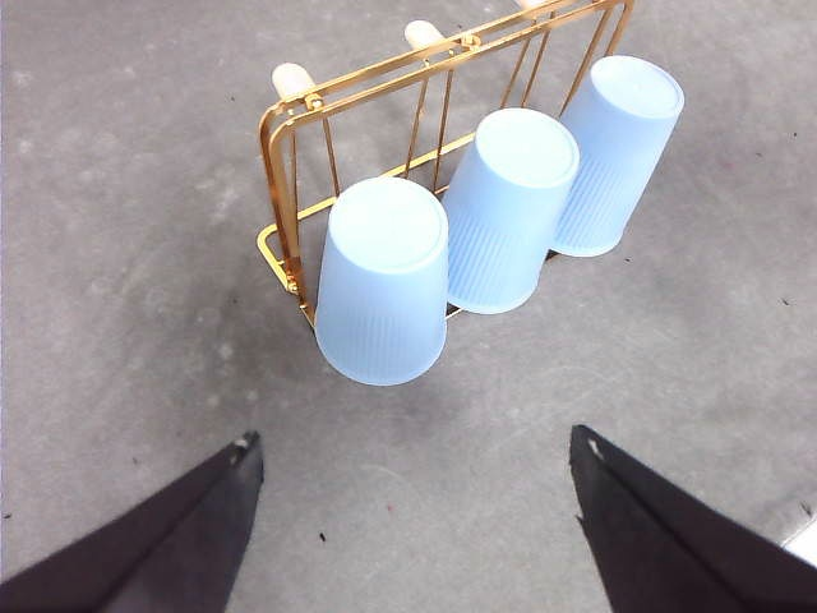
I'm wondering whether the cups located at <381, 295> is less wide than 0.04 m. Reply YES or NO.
NO
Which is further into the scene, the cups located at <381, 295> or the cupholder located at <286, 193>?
cupholder
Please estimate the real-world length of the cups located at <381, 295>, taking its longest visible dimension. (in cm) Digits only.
10.8
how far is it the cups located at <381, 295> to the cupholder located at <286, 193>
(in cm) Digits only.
9.2
